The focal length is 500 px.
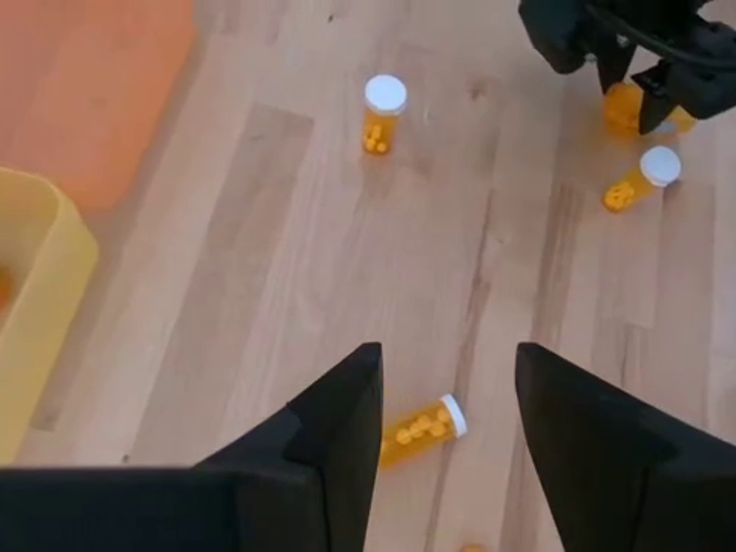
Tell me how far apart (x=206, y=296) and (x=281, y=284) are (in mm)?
49

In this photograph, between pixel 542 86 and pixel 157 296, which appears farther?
pixel 542 86

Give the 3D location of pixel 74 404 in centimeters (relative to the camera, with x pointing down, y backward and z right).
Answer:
(7.8, -31.2, -17.7)

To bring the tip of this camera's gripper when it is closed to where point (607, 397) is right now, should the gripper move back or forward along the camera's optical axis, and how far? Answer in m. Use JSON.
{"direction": "back", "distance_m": 0.034}

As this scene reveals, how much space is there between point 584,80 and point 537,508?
13.27 inches

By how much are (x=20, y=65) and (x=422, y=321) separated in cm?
33.6

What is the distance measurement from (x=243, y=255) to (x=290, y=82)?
0.463ft

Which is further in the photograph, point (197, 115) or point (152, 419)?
point (197, 115)

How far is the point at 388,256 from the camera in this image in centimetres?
35.1

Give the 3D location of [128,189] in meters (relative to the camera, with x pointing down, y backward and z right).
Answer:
(-0.059, -0.351, -0.163)

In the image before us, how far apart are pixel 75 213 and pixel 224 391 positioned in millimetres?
135

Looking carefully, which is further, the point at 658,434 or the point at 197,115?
the point at 197,115

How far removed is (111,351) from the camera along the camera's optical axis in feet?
1.053

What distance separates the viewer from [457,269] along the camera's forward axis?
1.155 ft

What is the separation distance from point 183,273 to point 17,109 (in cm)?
16.6

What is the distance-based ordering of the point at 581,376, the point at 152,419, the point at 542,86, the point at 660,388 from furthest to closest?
the point at 542,86
the point at 660,388
the point at 152,419
the point at 581,376

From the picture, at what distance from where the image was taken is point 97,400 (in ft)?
1.026

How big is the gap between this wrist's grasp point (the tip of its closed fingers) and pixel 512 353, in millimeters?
246

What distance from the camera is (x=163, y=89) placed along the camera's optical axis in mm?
373

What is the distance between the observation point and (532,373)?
0.091 meters

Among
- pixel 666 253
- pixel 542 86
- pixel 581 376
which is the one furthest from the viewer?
pixel 542 86

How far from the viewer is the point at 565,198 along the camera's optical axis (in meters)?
0.373

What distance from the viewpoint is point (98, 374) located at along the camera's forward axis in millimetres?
317

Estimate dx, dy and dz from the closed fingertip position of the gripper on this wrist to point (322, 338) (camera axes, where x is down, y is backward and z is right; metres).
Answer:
(0.021, -0.224, -0.048)

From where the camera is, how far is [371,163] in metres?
0.369

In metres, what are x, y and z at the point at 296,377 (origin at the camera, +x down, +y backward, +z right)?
(0.066, -0.325, -0.045)

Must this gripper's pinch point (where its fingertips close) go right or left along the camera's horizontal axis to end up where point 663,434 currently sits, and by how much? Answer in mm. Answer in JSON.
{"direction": "right", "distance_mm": 20}
